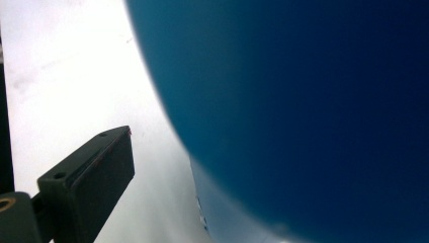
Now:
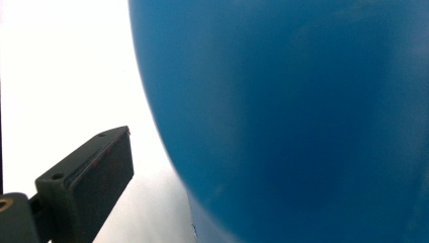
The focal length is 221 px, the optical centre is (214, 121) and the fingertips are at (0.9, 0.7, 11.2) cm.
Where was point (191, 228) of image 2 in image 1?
[196, 200]
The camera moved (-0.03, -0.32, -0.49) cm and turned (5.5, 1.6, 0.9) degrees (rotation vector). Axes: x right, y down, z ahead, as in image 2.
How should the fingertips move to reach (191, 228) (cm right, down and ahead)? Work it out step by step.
Match in image 1: (196, 200)
Lens distortion: small
With the camera's turn undone = (196, 200) rotated by (-5.5, -1.6, -0.9) degrees = (190, 225)
Parallax in y = 225 - 228 = -3 px, too small to triangulate
Estimated depth ≈ 15.4 cm
Right of the camera = (x - centre x) · depth / focal length = (191 - 214) · 15.4 / 221 = -1.6 cm
Down from the camera = (y - centre y) · depth / focal length = (228 - 121) · 15.4 / 221 = 7.5 cm
Offset = (right, down, depth) - fingertips = (-1.6, 7.5, 15.4) - (0.9, 0.7, 11.2) = (-2.5, 6.8, 4.2) cm
Is that point where the fingertips would close? no
